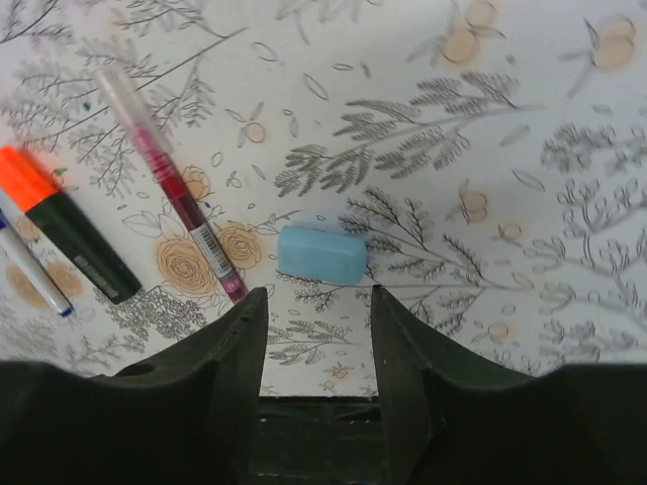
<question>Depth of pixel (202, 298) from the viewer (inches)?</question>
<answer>approximately 9.5 inches</answer>
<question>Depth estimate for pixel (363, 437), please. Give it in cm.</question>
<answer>approximately 26.8 centimeters</answer>
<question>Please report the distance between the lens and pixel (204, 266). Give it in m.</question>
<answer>approximately 0.226 meters</answer>
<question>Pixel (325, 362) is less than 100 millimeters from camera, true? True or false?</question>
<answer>false</answer>
